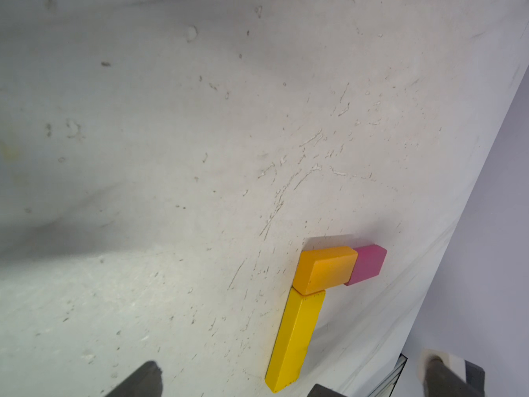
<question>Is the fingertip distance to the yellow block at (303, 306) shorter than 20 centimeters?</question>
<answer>yes</answer>
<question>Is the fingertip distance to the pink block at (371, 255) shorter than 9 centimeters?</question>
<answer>no</answer>
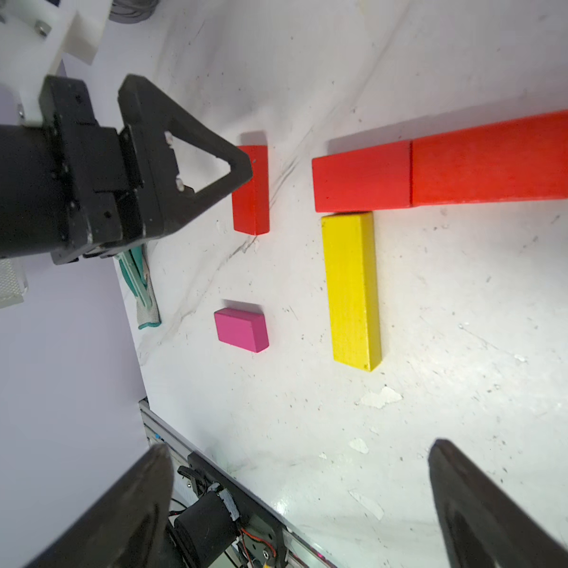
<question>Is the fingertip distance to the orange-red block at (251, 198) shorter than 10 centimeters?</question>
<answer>no</answer>
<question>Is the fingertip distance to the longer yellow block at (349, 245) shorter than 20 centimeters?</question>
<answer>yes</answer>
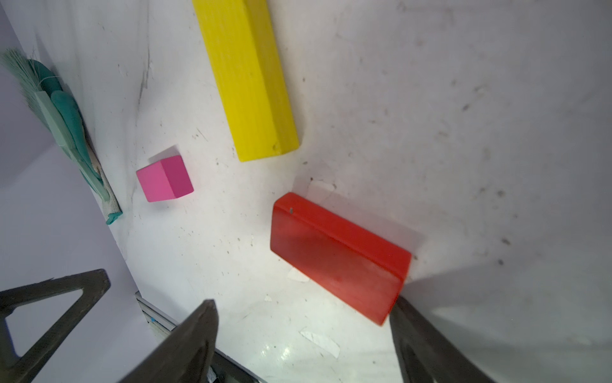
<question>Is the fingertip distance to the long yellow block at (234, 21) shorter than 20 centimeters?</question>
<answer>yes</answer>
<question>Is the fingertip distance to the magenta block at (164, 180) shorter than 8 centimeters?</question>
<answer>no</answer>
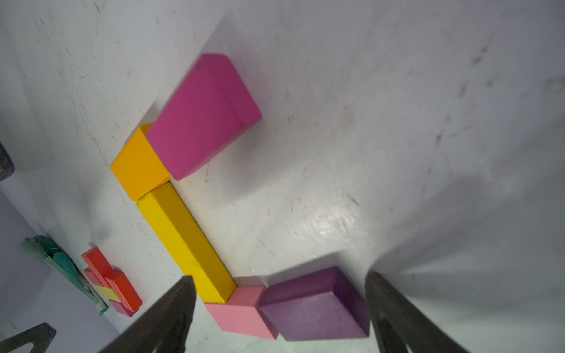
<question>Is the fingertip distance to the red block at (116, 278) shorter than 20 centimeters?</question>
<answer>no</answer>
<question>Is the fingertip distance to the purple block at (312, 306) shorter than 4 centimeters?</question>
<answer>yes</answer>
